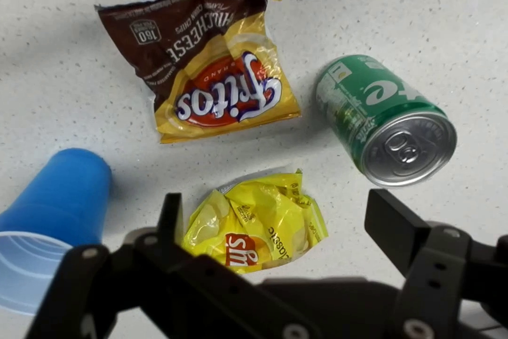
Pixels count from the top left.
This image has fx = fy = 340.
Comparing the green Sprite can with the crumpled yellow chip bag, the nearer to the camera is the green Sprite can.
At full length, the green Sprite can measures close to 4.4 inches.
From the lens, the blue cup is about 9.8 inches away.
